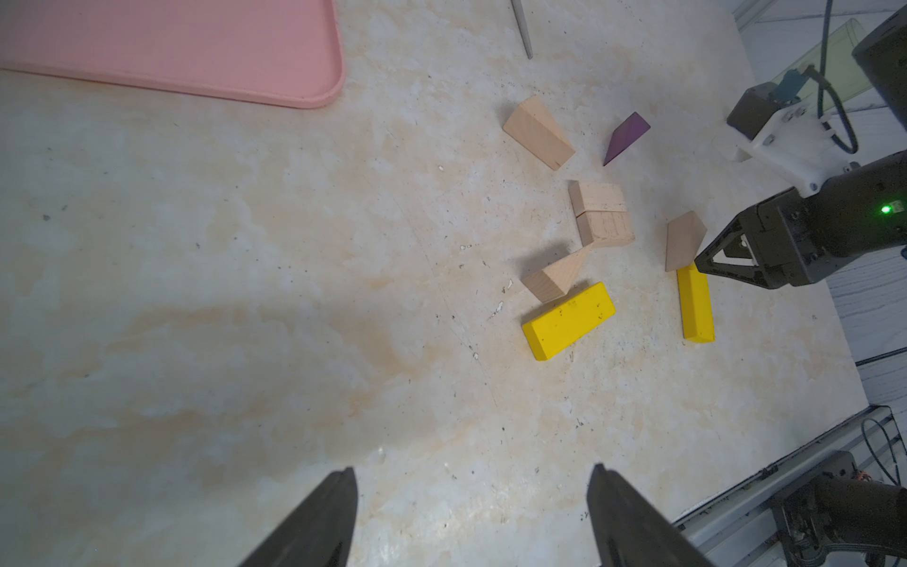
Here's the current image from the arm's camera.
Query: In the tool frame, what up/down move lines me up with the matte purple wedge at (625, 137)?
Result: Go 7.4 cm up.
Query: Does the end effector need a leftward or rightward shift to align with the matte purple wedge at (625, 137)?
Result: I'm going with right.
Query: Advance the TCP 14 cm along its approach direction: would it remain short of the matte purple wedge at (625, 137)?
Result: Yes
